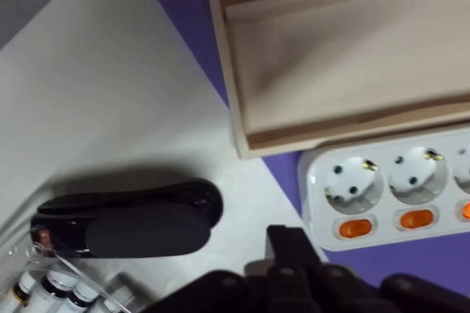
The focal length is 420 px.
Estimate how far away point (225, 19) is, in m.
0.277
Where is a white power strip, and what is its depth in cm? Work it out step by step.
Pixel: (444, 197)
Edges: (433, 129), (449, 234)
Size in pixels = sqrt((449 - 433)**2 + (234 - 129)**2) = 106 px
Actual size ~ 7.5 cm
Distance = focal length * actual size / size in pixels = 420 * 7.5 / 106 = 29.7 cm
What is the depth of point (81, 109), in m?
0.302
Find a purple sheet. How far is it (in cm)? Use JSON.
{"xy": [468, 260], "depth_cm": 33.8}
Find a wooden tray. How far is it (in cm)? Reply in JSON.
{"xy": [232, 85], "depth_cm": 28.2}
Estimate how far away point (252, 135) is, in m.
0.300
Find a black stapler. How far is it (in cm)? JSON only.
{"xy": [124, 220], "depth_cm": 27.1}
